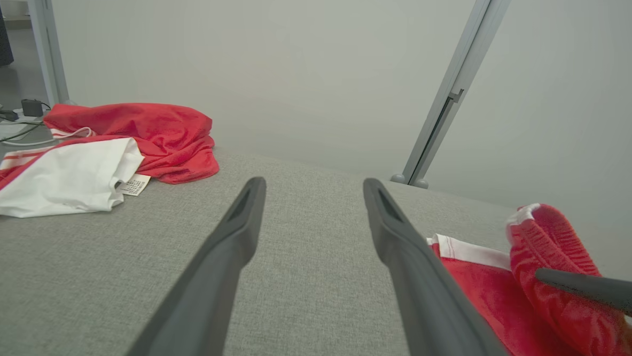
### closest to cam between pixel (454, 47) and pixel (291, 192)? Tell me briefly.
Pixel (291, 192) is nearer.

### What is the true 3D distance from pixel (348, 55) to pixel (291, 192) (cm)? Tell me briefly.
Looks like 41.5 cm.

### how far away is pixel (333, 84) from pixel (176, 188)
In cm, please. Tell me briefly.
Just about 45.9 cm.

